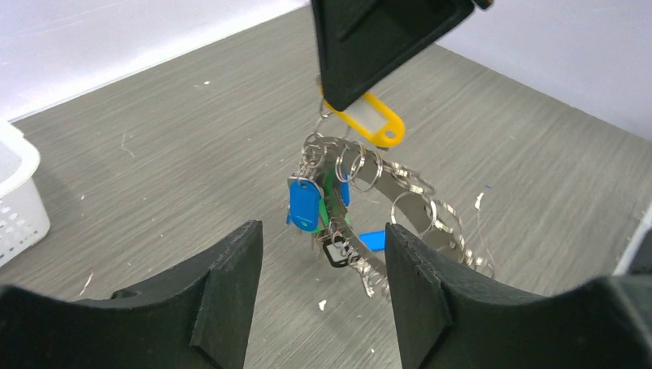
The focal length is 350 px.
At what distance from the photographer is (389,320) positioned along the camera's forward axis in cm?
33.6

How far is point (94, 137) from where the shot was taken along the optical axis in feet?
1.622

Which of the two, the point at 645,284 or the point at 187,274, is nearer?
the point at 645,284

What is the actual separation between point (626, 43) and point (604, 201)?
0.239 metres

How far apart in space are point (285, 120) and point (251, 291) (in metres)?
0.423

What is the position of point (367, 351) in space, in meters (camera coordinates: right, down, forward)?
(0.038, 0.153, 0.317)

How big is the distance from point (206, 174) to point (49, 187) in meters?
0.192

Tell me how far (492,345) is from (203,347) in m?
0.059

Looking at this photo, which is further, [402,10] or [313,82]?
[313,82]

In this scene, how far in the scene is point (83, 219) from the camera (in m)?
0.406

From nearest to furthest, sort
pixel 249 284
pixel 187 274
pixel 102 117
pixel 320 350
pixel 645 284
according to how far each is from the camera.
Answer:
pixel 645 284
pixel 187 274
pixel 249 284
pixel 320 350
pixel 102 117

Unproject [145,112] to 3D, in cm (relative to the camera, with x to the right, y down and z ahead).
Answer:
(-27.4, -10.9, 53.3)

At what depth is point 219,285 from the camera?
0.090 metres

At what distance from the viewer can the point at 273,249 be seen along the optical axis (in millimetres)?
385

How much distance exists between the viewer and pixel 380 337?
1.068 ft

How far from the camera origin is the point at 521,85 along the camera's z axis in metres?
0.594

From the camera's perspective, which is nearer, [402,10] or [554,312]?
[554,312]

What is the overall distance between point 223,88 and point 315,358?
0.437 m

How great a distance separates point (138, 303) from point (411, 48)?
0.390 ft

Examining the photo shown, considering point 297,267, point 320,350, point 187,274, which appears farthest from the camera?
point 297,267

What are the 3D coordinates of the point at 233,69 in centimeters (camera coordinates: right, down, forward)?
(-15.9, -19.9, 60.9)

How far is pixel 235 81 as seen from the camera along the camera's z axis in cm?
58.6

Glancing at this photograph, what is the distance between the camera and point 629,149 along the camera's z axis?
49.7 centimetres
